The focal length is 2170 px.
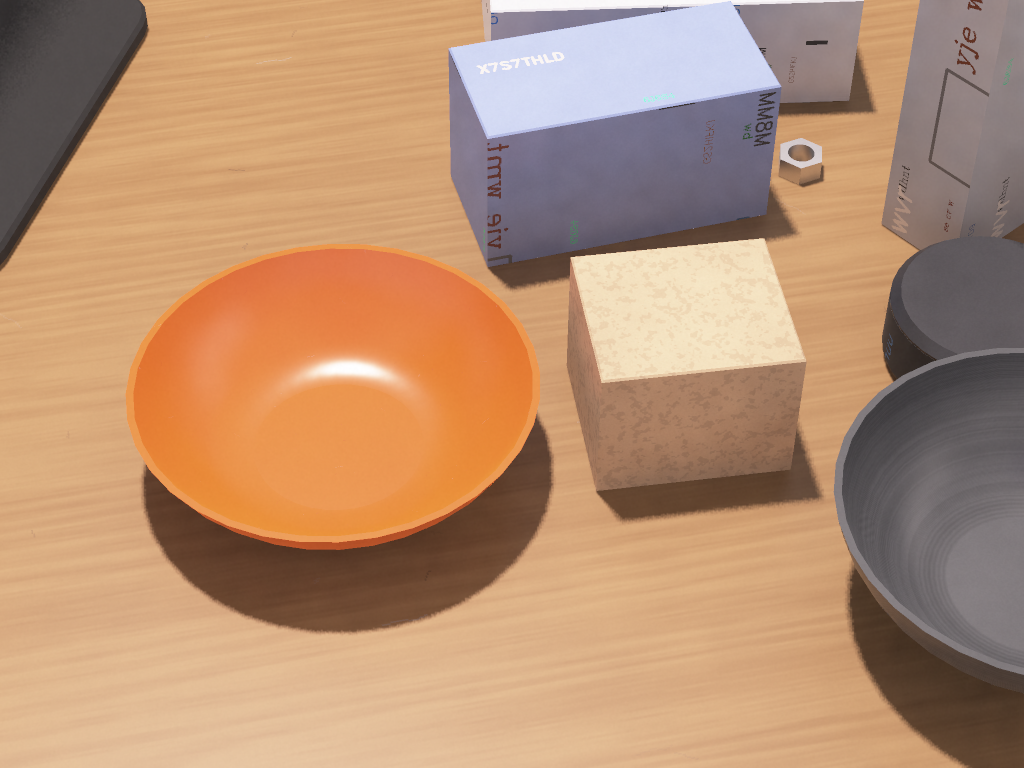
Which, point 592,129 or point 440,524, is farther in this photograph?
point 592,129

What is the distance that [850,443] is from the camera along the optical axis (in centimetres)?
82.6

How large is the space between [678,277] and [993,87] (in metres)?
0.16

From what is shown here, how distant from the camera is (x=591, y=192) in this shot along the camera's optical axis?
3.124 ft

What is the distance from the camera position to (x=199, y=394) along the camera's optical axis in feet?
2.92

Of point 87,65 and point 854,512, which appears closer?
point 854,512

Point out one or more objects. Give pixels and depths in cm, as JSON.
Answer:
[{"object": "bowl", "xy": [333, 395], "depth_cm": 90.7}, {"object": "nut", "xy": [800, 161], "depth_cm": 100.4}]

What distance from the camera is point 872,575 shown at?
2.563ft

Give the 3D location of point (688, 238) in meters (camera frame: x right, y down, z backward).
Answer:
(0.080, -0.066, -0.982)

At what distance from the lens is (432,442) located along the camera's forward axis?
88.8 centimetres

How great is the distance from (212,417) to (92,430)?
5.2cm

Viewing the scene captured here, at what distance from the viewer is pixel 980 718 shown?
800mm

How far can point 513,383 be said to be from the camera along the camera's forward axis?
878 mm

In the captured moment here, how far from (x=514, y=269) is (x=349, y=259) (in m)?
0.09

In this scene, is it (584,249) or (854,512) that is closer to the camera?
(854,512)

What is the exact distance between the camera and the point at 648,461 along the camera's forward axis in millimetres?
867

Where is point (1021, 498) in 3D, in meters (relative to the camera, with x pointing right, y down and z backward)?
(0.204, 0.046, -0.868)

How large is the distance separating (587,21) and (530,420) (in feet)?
0.80
